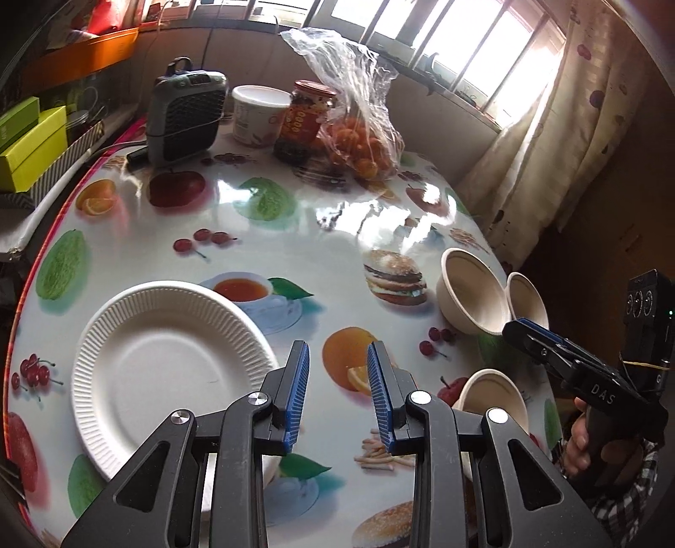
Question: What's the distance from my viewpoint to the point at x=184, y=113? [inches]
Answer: around 9.1 inches

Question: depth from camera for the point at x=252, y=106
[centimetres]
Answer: around 31.7 centimetres

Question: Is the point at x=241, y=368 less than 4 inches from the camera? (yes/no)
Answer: no

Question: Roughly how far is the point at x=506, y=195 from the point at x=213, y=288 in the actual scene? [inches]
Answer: around 26.3 inches

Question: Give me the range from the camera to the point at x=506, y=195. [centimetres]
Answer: around 52.9 centimetres

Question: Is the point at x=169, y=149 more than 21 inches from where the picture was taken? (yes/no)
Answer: no

